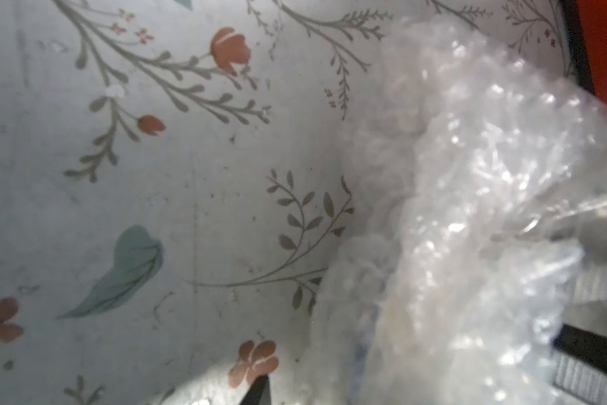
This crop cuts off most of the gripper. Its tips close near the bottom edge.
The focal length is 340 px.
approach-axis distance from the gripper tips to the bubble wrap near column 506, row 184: 0.7 centimeters
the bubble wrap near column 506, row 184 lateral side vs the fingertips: Right
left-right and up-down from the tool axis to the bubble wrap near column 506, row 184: Right: 3.8 centimeters / up: 5.6 centimeters
